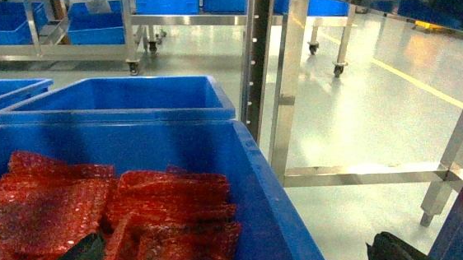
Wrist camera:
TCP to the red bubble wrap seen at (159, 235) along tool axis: 8.0 inches
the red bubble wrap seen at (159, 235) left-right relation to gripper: Left
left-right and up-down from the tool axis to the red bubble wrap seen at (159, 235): Left 2.5 inches and down 7.1 inches
